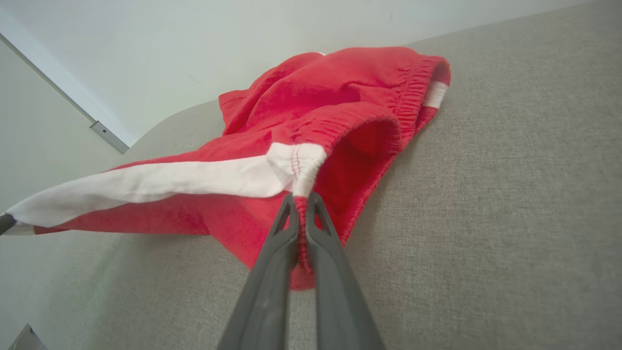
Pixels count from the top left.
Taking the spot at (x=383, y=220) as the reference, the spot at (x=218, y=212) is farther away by 30 mm.
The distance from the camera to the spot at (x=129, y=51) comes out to 658 mm.
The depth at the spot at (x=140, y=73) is 706 mm.
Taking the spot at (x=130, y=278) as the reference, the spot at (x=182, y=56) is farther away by 420 mm.
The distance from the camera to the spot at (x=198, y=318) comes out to 158 mm.
